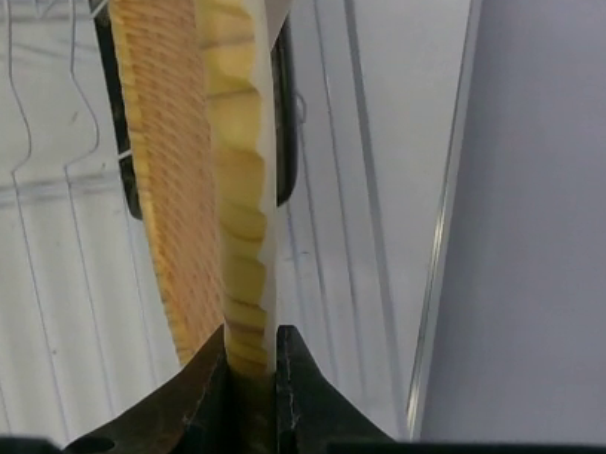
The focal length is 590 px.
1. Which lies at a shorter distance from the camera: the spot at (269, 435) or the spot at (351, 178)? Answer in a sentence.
The nearer one is the spot at (269, 435).
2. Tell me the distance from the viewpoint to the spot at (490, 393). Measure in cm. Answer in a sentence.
It's roughly 47.1 cm from the lens.
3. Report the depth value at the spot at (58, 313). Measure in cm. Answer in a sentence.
Its depth is about 36.2 cm.
